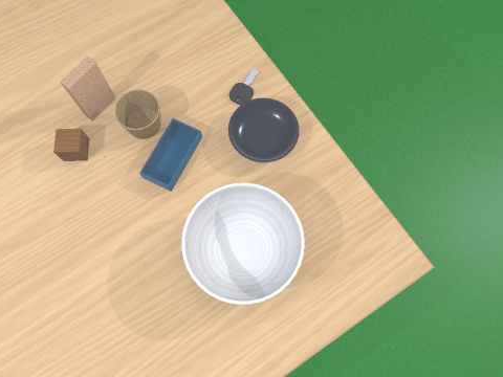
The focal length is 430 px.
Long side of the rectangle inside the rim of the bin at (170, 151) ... 7 centimeters
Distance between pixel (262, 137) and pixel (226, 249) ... 14 centimeters
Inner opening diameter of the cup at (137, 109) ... 5 centimeters
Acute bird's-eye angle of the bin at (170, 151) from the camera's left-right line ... 64°
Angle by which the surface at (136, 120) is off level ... 0°
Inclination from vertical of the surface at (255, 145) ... 88°
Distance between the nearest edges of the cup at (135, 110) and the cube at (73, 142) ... 4 centimeters
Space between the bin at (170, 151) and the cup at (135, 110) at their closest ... 1 centimeter
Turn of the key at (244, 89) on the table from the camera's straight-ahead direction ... 27°
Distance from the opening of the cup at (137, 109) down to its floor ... 3 centimeters
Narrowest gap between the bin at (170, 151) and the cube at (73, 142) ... 7 centimeters
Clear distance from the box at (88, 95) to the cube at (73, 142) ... 2 centimeters
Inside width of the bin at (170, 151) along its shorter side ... 3 centimeters
